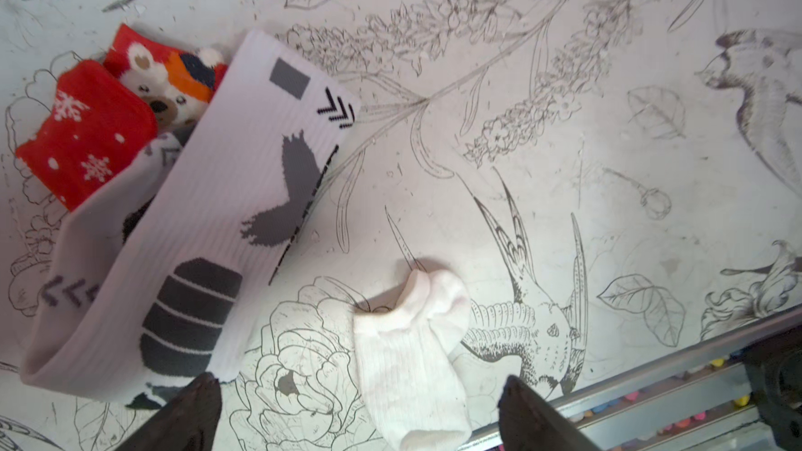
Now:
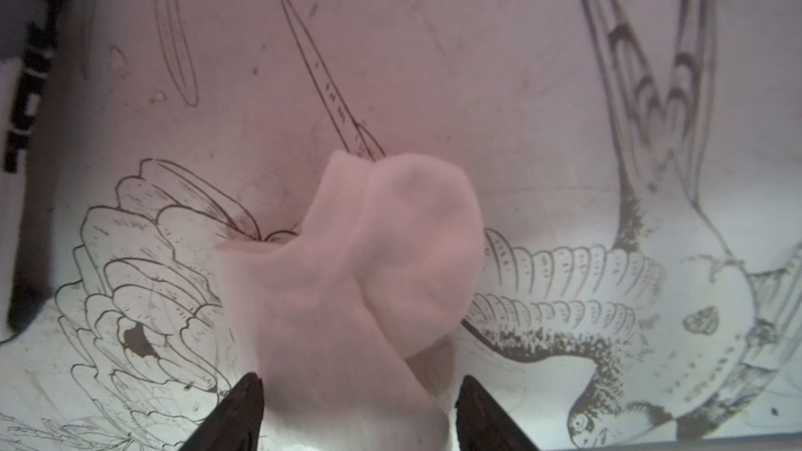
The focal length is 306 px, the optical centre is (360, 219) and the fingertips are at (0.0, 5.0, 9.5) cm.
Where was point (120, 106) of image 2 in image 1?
[311, 254]
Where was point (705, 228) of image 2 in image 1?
[541, 292]
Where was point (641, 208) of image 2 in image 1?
[519, 285]
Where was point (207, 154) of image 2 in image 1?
[349, 273]
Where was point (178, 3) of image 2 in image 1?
[346, 216]
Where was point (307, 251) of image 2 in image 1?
[404, 313]
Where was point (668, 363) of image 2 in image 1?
[548, 352]
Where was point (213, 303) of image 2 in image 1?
[340, 351]
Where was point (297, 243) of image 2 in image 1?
[398, 310]
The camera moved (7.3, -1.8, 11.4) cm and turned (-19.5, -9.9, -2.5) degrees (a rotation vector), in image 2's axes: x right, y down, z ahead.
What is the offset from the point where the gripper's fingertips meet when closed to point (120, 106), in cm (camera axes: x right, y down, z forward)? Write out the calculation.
Same point in image 1: (311, 254)
Lens distortion: small
Without the rotation = (311, 254) rotated by (19.5, 9.9, 2.5) degrees = (365, 147)
Disparity in x = 365 - 120 = 245 px
Pixels from centre = 365 - 360 = 5 px
Depth = (focal length × move right - pixels from centre × move ahead) / disparity = (306 × 7.3 - 5 × 11.4) / 245 = (2233.8 - 57) / 245 = 2176.8 / 245 = 8.9 cm
Right of the camera ≈ -7.0 cm
Down from the camera ≈ -3.1 cm
Offset = (right, down, depth) - fingertips = (-7.0, -3.1, 8.9) - (0.0, 5.0, 9.5) = (-7.0, -8.1, -0.6) cm
Would closing now pinch that exact spot? no
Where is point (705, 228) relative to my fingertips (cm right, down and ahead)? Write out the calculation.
Same point in image 1: (541, 292)
Lens distortion: small
Without the rotation = (541, 292) rotated by (19.5, 9.9, 2.5) degrees = (613, 198)
Disparity in x = 613 - 705 = -92 px
Pixels from centre = 613 - 360 = 253 px
Depth = (focal length × move right - pixels from centre × move ahead) / disparity = (306 × 7.3 - 253 × 11.4) / (-92) = (2233.8 - 2884.2) / (-92) = -650.4 / (-92) = 7.1 cm
Right of the camera = (x - centre x) × depth / focal length = (705 - 360) × 7.1 / 306 = 8.0 cm
Down from the camera = (y - centre y) × depth / focal length = (228 - 219) × 7.1 / 306 = 0.2 cm
Offset = (right, down, depth) - fingertips = (8.0, 0.2, 7.1) - (0.0, 5.0, 9.5) = (8.0, -4.8, -2.4) cm
Would closing now pinch that exact spot? no
